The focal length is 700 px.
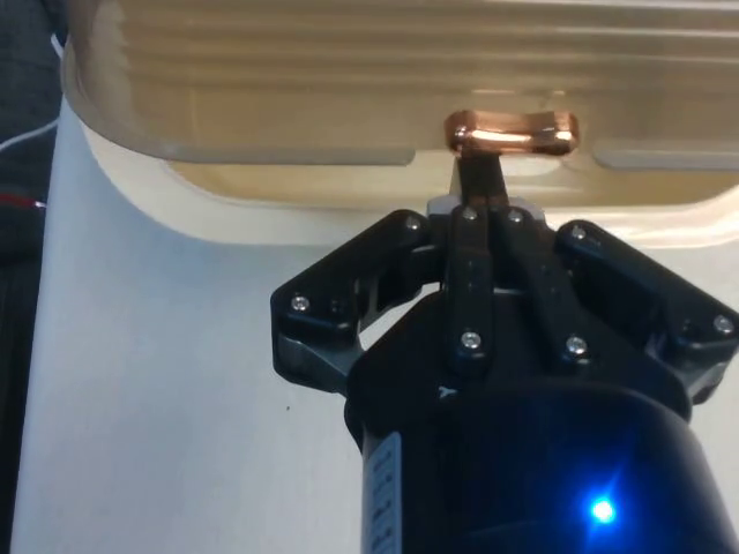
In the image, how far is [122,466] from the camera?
50.1 cm

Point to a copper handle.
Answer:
(510, 129)

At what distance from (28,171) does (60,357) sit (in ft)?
2.989

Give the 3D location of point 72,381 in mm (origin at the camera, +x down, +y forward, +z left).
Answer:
(64, 491, 208)

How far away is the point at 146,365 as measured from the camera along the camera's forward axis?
49.1 cm

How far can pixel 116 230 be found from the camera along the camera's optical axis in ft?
1.564

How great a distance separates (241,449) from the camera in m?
0.501

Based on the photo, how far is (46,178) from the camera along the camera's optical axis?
1.268 m

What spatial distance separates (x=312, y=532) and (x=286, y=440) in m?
0.072

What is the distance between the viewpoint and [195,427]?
1.634 feet

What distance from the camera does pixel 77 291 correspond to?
482 mm

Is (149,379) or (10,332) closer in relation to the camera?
(149,379)

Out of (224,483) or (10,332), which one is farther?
(10,332)

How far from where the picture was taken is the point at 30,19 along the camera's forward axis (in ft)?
4.021

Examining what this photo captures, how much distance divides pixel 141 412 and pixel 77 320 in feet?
0.253

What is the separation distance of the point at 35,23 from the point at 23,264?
1.731 feet

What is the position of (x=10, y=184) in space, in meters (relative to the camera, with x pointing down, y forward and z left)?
(-0.188, 1.269, 0.646)
